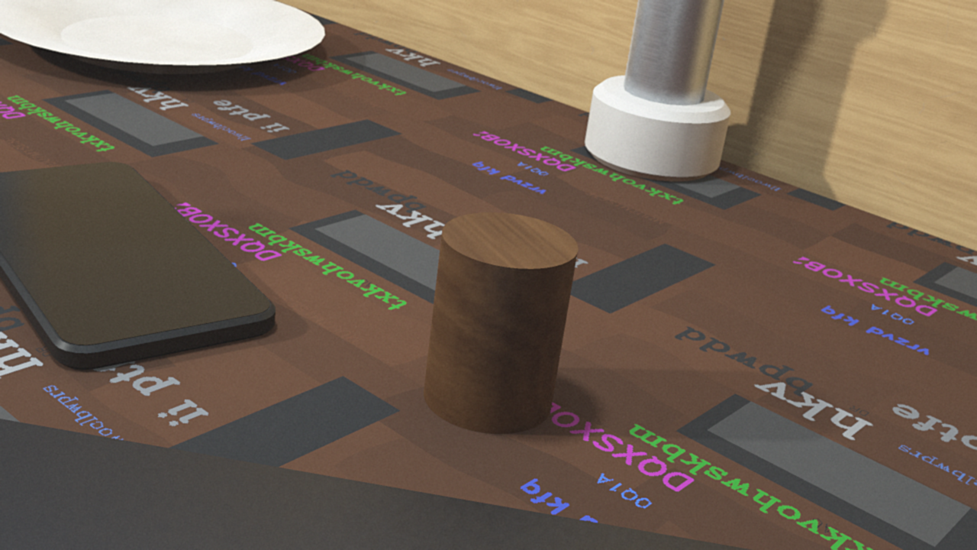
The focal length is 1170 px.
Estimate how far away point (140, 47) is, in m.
0.649
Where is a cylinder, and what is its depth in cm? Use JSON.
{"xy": [498, 321], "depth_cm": 32.8}
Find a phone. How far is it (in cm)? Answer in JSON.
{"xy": [117, 269], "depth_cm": 39.2}
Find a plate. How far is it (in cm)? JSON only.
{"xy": [162, 32], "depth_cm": 68.3}
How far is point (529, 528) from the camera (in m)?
0.285
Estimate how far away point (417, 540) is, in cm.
27.6
